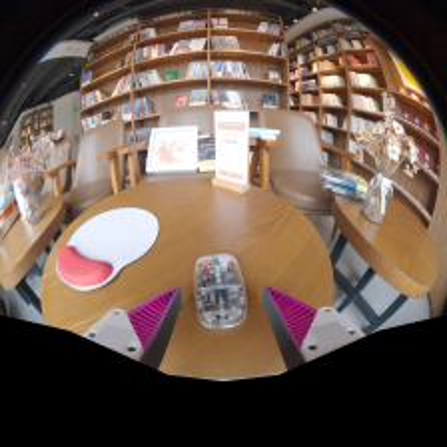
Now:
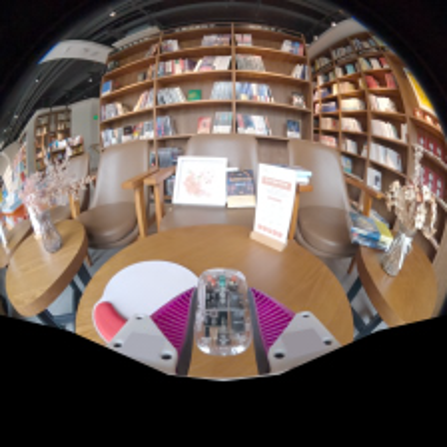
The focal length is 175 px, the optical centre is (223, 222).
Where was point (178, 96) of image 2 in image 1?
[154, 78]
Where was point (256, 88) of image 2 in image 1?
[231, 66]
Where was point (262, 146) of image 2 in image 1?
hidden
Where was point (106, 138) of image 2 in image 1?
[86, 125]
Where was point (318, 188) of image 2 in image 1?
[293, 152]
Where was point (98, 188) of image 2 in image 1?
[78, 169]
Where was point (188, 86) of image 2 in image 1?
[164, 69]
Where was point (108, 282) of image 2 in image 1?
[76, 231]
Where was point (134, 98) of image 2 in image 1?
[113, 84]
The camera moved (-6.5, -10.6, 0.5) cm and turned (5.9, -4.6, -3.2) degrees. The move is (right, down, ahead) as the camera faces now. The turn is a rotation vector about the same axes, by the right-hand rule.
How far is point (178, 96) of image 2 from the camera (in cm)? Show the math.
In image 1: (154, 78)
Lens distortion: too large to triangulate
Depth by eye ≈ 150.8 cm
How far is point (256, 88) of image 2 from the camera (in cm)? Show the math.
In image 1: (231, 66)
Lens distortion: too large to triangulate
Depth by eye ≈ 142.3 cm
